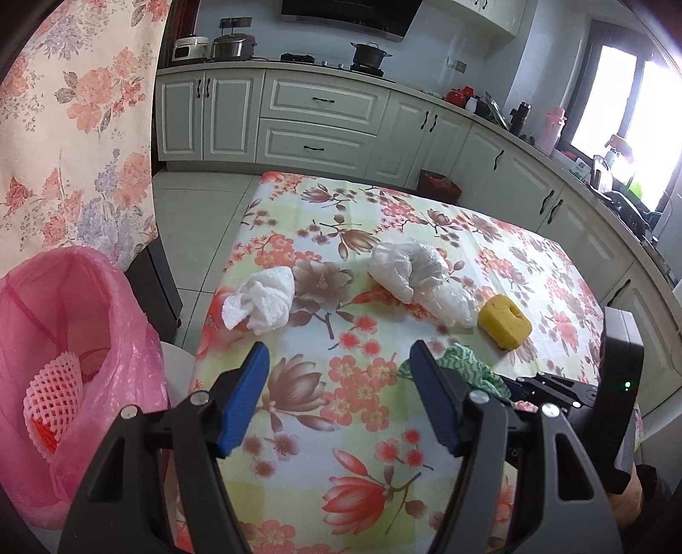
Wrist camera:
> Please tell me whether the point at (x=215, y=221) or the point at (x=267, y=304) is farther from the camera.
I'd go with the point at (x=215, y=221).
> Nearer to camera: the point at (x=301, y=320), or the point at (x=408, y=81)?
The point at (x=301, y=320) is closer to the camera.
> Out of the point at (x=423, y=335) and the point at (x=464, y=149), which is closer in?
The point at (x=423, y=335) is closer to the camera.
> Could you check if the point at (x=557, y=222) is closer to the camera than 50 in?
yes
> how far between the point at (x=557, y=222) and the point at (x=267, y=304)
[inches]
That's roughly 45.0 in.
